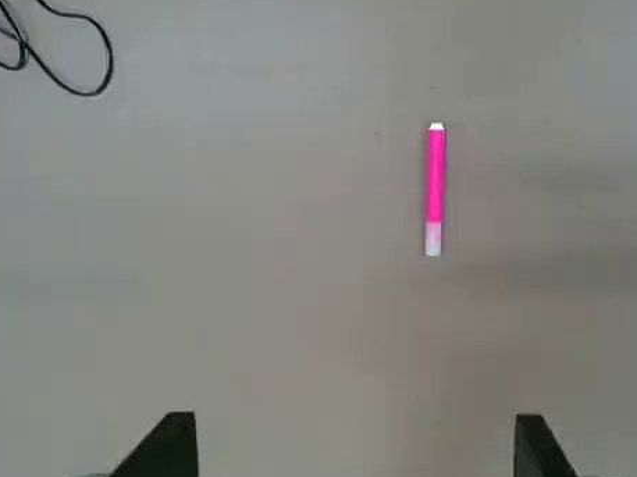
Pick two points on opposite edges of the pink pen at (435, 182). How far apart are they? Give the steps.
True span ≈ 13.5 cm
Opposite edges: (432, 256), (438, 123)
Apparent span = √((438 - 432)² + (256 - 123)²) = 133 px
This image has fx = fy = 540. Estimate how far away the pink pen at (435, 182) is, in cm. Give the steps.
Distance from the camera = focal length · true span / apparent span = 540 · 13.5 / 133 = 54.8 cm
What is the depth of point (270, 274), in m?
0.582
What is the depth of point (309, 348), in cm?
60.1
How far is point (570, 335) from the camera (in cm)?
58.4
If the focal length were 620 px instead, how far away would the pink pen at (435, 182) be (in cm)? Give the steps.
Distance from the camera = focal length · true span / apparent span = 620 · 13.5 / 133 = 62.9 cm
